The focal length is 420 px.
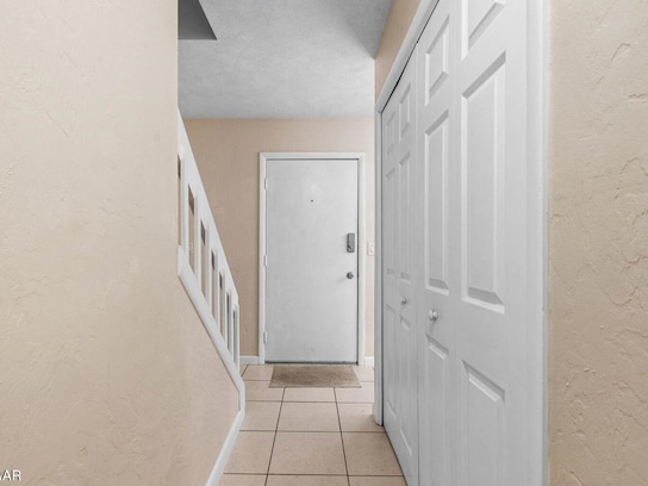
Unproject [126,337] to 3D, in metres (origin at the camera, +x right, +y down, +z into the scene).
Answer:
(-0.50, 0.24, 1.05)

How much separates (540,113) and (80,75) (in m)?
0.93

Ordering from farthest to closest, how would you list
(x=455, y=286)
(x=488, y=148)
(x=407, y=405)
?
(x=407, y=405), (x=455, y=286), (x=488, y=148)

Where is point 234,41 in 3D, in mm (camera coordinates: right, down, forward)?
(-569, -1273, 2651)

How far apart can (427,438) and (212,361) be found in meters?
1.02

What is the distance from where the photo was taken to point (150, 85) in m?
1.23

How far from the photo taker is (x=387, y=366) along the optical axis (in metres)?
2.54

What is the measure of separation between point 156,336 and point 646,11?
4.29ft

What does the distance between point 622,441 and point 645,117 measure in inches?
18.7

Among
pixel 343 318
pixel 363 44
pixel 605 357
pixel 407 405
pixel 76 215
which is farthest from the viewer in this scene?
pixel 343 318

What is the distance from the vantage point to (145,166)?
3.89 feet

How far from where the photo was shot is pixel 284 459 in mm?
2269

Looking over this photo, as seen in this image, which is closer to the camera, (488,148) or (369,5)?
(488,148)

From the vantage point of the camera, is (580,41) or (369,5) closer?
(580,41)

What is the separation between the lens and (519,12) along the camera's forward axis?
3.06 ft

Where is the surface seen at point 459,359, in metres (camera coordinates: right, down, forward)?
(0.41, 0.35, 1.30)

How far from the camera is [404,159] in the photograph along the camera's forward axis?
2014 millimetres

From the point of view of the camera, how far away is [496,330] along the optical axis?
1.06 meters

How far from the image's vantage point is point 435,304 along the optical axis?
1.52m

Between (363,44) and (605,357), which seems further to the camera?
(363,44)

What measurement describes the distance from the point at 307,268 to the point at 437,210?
281cm

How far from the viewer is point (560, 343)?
82cm

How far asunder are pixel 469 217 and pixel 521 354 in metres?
0.43
